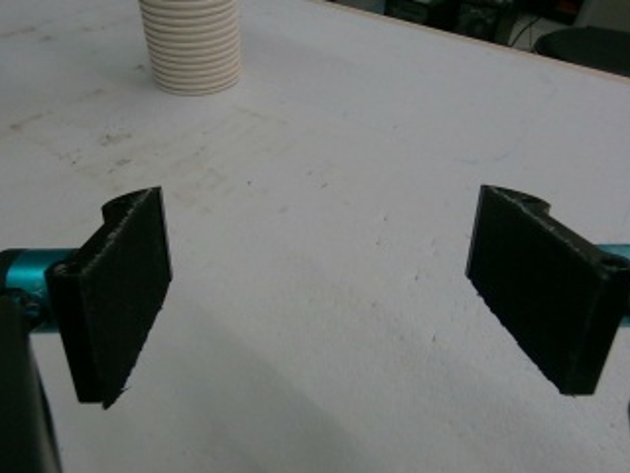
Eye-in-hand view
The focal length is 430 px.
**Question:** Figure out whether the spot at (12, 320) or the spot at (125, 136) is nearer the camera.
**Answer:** the spot at (12, 320)

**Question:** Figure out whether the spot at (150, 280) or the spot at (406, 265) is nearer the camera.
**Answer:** the spot at (150, 280)

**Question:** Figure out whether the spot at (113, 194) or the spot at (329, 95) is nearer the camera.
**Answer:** the spot at (113, 194)

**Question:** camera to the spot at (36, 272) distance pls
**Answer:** 0.08 metres

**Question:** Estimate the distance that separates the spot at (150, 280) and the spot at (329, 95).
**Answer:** 0.27 metres

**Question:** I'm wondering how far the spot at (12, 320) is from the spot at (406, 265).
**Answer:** 0.18 metres

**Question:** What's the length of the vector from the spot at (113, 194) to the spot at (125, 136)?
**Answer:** 0.06 metres

